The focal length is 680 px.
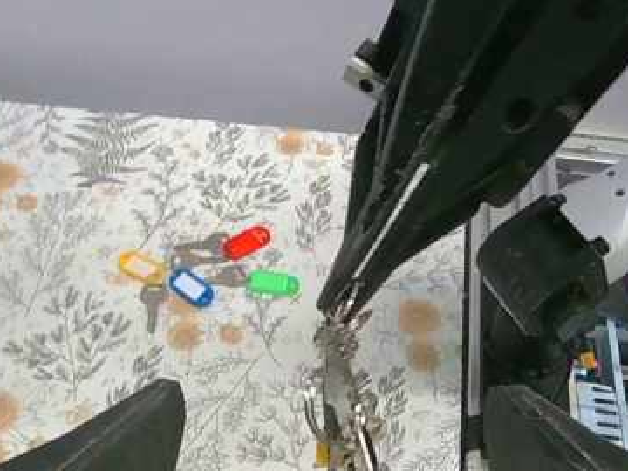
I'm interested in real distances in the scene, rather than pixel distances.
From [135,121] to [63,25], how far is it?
12.9 centimetres

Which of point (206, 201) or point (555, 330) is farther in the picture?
point (206, 201)

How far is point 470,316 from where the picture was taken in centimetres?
59.2

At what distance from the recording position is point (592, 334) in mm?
586

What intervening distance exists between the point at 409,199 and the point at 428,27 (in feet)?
0.160

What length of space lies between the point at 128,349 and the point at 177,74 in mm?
365

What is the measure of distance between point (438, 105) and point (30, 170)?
622 millimetres

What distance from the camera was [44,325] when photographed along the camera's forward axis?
1.936 feet

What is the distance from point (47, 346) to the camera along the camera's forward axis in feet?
1.888

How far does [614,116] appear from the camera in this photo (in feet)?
2.508

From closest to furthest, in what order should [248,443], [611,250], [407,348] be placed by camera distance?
1. [611,250]
2. [248,443]
3. [407,348]

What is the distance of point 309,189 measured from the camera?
70.4 centimetres

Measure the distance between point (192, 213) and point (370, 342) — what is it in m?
0.228

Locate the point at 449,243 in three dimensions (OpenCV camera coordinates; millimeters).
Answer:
(130, 8, 651)

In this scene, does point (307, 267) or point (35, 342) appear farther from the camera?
point (307, 267)

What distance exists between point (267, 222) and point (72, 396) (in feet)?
0.799

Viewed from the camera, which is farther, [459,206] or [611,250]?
[611,250]

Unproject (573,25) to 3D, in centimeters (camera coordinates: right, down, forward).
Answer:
(6.9, -5.5, 18.2)

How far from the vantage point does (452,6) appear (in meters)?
0.188

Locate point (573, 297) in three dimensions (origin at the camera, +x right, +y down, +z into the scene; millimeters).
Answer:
(174, 41, 445)

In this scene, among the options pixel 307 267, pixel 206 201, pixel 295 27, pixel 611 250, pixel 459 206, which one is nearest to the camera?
pixel 459 206

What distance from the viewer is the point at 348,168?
28.53 inches

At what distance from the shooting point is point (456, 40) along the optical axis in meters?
0.192
